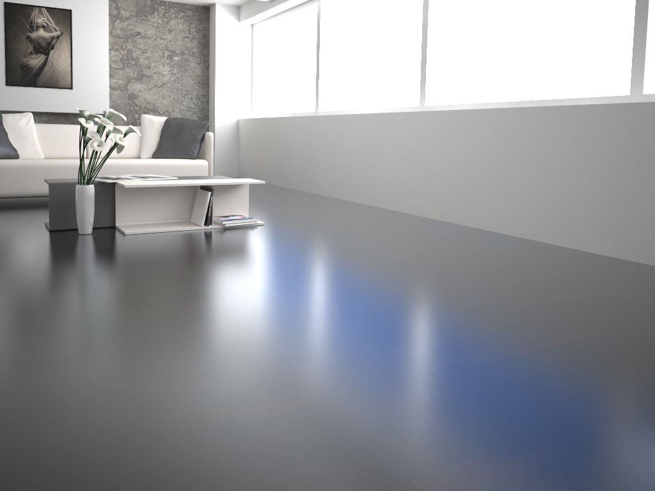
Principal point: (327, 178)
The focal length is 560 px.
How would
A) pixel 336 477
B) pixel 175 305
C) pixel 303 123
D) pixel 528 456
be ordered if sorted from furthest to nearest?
pixel 303 123, pixel 175 305, pixel 528 456, pixel 336 477

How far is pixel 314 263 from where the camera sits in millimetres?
2874

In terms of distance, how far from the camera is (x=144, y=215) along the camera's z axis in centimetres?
389

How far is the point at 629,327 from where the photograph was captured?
1999 millimetres

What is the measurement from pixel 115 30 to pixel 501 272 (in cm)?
664

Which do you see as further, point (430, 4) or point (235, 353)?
point (430, 4)

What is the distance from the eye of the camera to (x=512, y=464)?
1.14 metres

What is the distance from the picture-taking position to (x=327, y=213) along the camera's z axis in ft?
15.6

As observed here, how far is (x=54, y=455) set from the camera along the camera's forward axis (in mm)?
1134

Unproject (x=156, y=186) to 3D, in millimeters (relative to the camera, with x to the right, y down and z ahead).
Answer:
(-1104, 54, 3633)

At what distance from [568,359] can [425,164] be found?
3.01 meters

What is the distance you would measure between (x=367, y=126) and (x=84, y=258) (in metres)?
3.10

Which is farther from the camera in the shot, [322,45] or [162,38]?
[162,38]

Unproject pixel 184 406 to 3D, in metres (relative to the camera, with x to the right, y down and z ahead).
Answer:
(-0.34, 0.55, 1.35)

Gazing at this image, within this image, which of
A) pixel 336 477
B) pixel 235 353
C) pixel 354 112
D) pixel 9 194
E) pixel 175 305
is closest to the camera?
pixel 336 477

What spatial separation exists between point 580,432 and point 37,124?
552cm

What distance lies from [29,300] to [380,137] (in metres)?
3.53

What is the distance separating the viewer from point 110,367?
5.11 feet

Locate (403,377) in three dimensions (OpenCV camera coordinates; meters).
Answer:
(0.21, 0.55, 1.54)

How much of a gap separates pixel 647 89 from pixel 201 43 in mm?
6396

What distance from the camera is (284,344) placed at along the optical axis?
1763mm

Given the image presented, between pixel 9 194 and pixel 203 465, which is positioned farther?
pixel 9 194

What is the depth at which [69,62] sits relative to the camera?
23.5ft
